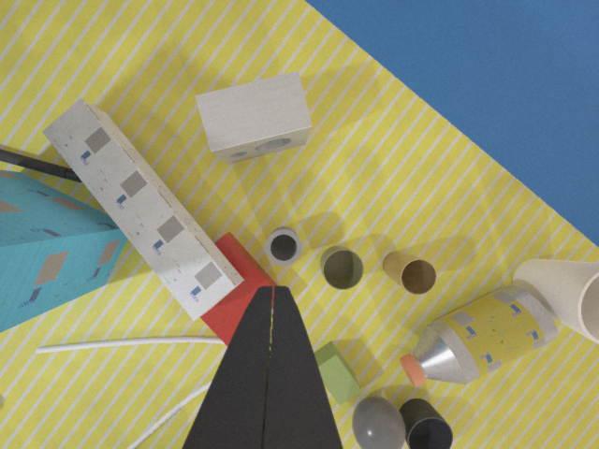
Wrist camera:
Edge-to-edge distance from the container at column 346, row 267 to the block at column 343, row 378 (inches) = 2.9
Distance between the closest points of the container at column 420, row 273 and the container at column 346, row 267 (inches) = 1.2
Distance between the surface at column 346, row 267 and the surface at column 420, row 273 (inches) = 3.1
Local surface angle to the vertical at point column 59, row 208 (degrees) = 0
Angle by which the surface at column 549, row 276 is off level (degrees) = 82
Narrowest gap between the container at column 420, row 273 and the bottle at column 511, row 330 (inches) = 2.0
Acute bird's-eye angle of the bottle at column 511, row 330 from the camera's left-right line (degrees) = 26
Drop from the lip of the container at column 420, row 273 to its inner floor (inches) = 2.0
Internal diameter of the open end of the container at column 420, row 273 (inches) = 1.3
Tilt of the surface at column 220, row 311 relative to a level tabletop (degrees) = 0
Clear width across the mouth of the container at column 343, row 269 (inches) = 1.6
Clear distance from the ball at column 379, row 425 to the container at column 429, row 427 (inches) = 0.2
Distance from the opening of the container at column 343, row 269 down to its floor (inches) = 1.4
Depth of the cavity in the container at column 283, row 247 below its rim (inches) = 1.7
